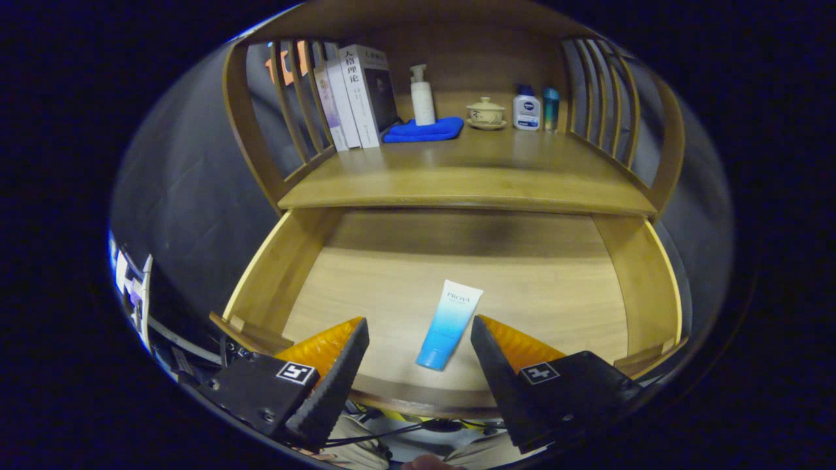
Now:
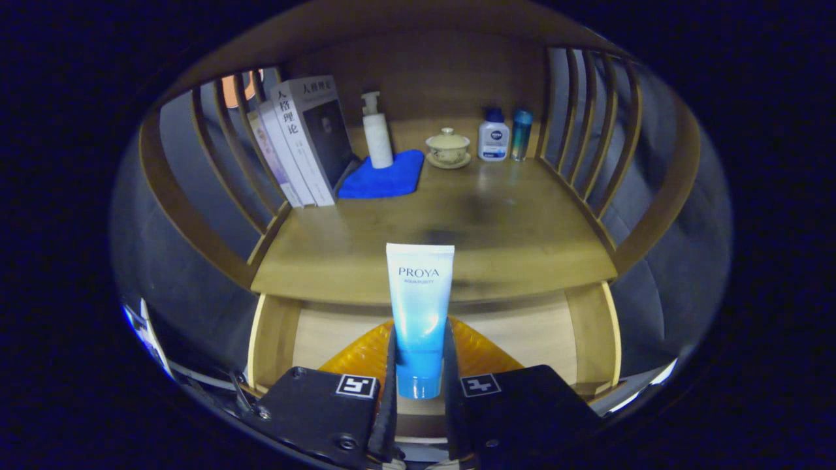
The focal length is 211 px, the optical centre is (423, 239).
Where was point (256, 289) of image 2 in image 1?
[283, 204]
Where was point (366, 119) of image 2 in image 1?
[413, 85]
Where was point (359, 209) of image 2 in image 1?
[403, 148]
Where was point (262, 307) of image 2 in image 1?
[283, 224]
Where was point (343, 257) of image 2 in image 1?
[383, 173]
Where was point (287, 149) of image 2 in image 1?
[345, 95]
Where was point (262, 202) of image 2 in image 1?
[312, 138]
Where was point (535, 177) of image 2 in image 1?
[567, 143]
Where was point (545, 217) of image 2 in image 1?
[577, 163]
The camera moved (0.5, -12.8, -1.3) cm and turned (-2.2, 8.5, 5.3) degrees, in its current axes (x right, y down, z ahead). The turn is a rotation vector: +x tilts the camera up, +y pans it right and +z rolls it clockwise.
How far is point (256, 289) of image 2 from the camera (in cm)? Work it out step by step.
Same point in image 1: (283, 204)
Lens distortion: too large to triangulate
Depth ≈ 22.1 cm
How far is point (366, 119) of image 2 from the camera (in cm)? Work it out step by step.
Same point in image 1: (413, 85)
Lens distortion: too large to triangulate
Depth ≈ 31.5 cm
